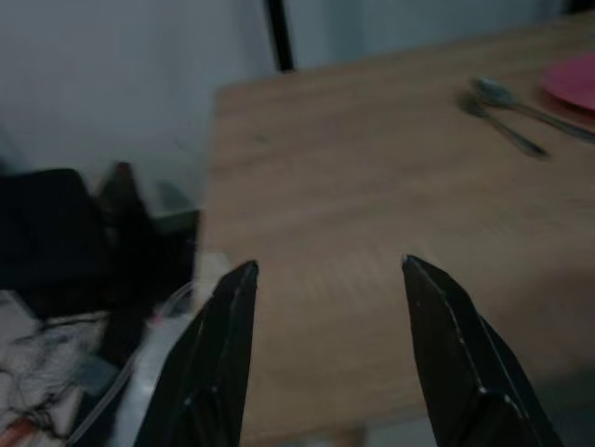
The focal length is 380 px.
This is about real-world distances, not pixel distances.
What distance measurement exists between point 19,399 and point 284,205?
1049 millimetres

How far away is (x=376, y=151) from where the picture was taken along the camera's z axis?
1.328 ft

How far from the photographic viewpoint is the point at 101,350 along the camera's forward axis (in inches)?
40.73

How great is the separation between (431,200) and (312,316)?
0.491 ft

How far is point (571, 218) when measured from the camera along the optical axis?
10.76 inches

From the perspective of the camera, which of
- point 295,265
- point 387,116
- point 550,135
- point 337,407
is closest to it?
point 337,407

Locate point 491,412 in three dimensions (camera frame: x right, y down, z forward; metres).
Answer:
(0.033, 0.033, 0.065)

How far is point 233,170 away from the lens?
0.42 meters

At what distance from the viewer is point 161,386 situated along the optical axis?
67 millimetres

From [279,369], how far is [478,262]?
14.7cm

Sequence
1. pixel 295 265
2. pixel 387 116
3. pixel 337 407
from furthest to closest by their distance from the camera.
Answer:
1. pixel 387 116
2. pixel 295 265
3. pixel 337 407

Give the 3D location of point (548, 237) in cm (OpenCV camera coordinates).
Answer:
(17.1, 1.1, 26.1)

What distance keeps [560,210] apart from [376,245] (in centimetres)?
13.9

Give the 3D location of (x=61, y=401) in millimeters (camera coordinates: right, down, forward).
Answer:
(-600, 454, 943)

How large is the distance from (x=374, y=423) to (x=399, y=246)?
13.0cm

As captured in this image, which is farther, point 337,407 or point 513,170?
point 513,170

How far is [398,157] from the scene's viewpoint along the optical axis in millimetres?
386

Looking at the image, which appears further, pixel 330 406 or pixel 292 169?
pixel 292 169

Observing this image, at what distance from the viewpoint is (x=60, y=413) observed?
91.5 cm

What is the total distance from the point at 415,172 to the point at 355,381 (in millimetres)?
219

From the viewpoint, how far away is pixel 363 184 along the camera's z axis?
1.166 feet

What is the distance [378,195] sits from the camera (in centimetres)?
33.7

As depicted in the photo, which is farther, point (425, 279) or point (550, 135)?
point (550, 135)
